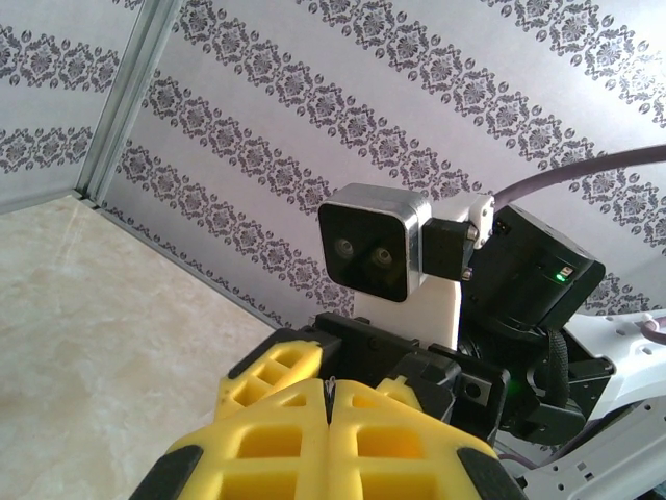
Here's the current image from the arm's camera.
1. What distance is point [227, 273] from the camera at?
77.3 cm
2. Depth-wise, which is further back, point [67, 363] or point [36, 127]?
point [36, 127]
3. So how far is point [490, 273] from point [36, 127]?
64.0 cm
4. In this picture, how far from the camera is point [490, 273]?
22.4 cm
5. Now find how far point [225, 22] is from point [227, 273].
42.2 cm
6. How far is point [577, 446] from where the picture was taken?
45.8 cm
7. Determine whether point [225, 22] is positioned at a distance of less than 200 cm from the camera.
yes
